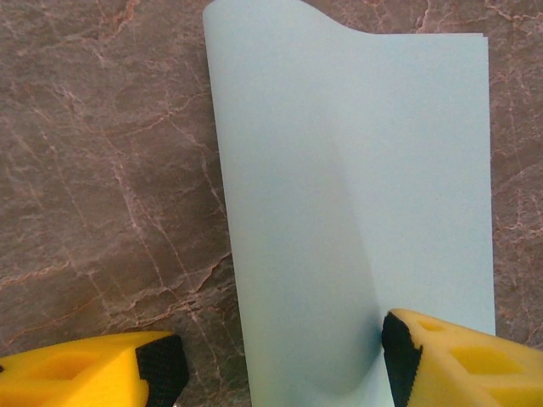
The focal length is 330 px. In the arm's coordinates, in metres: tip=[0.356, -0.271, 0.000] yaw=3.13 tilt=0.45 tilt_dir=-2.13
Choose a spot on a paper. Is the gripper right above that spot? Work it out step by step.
Paper: at (353, 133)
Where the gripper would land: (271, 327)
Error right in the image ≈ 0.024 m
Error up in the image ≈ 0.054 m
Image right, in the arm's axes = (cos(yaw), sin(yaw)) = (cos(3.13), sin(3.13)) = (-1.000, 0.012)
Image up, in the arm's axes = (-sin(yaw), cos(yaw)) = (-0.012, -1.000)
Move = error right × image right + error up × image up = 0.024 × (-1.000, 0.012) + 0.054 × (-0.012, -1.000) = (-0.025, -0.054) m
Goal = tip + move = (0.356, -0.271) + (-0.025, -0.054) = (0.331, -0.325) m
Length of the move = √((-0.025)² + (-0.054)²) = 0.060 m
Lined up (within 0.02 m)? 0.060 ≥ 0.02, so no
